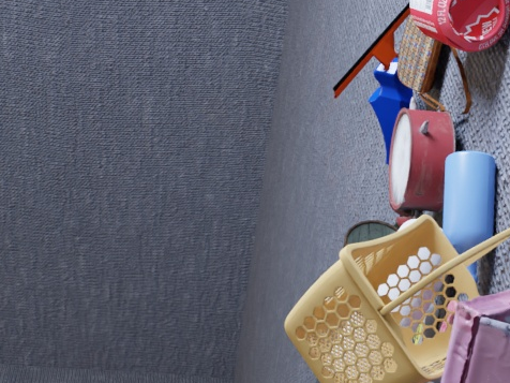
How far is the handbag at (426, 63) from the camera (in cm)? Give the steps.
Endpoints: (402, 36), (471, 108)
Actual span ~ 11.3 cm
Span in pixels = sqrt((471 - 402)**2 + (108 - 36)**2) = 100 px
Focal length ~ 980 px
Depth = focal length * actual span / span in pixels = 980 * 11.3 / 100 = 110.7 cm
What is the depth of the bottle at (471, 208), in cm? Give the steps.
Endpoints: (464, 150), (464, 251)
Actual span ~ 9.6 cm
Span in pixels = 251 - 150 = 101 px
Depth = focal length * actual span / span in pixels = 980 * 9.6 / 101 = 93.1 cm
